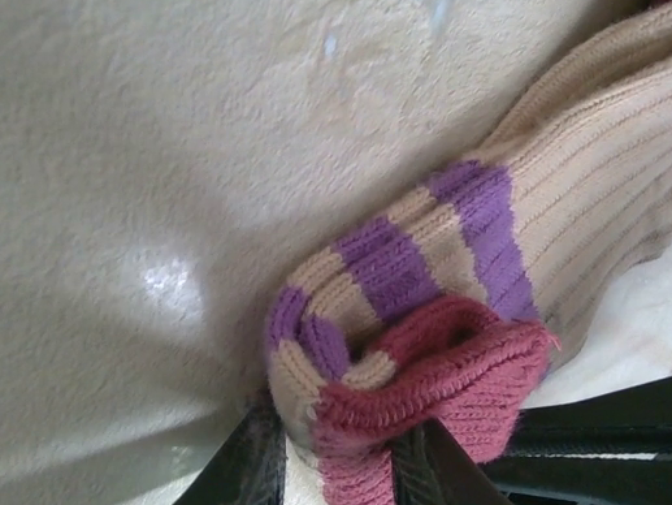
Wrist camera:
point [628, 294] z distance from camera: 19.1cm
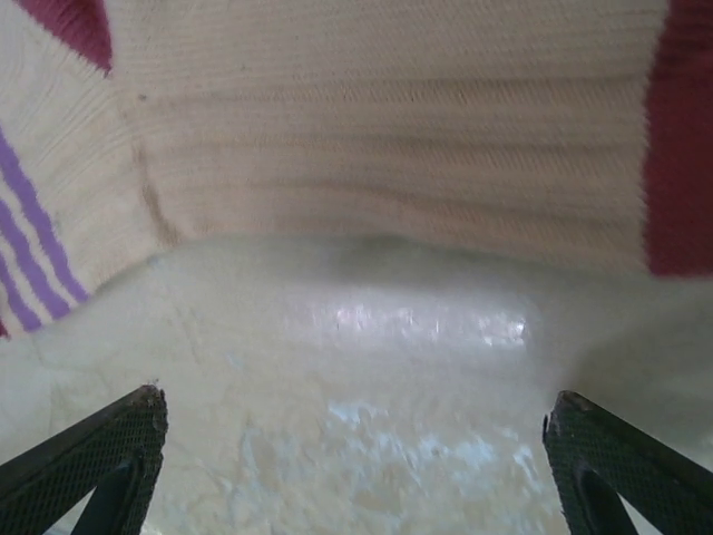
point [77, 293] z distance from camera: 17.6cm
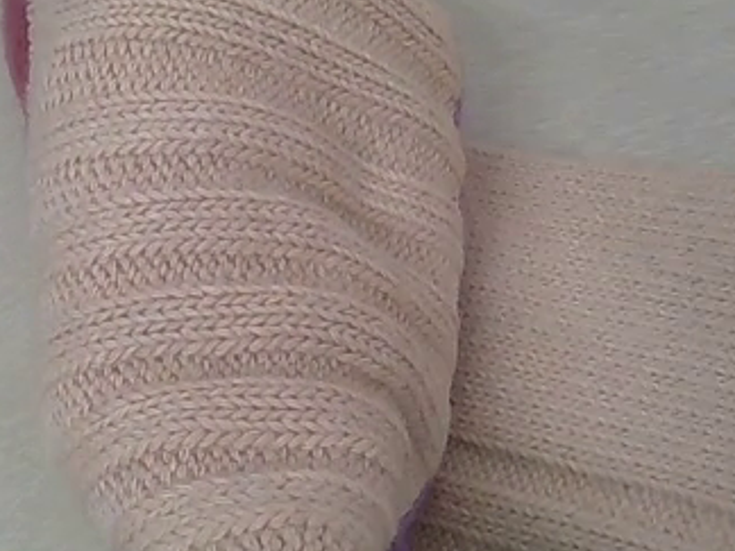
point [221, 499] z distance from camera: 7.0cm
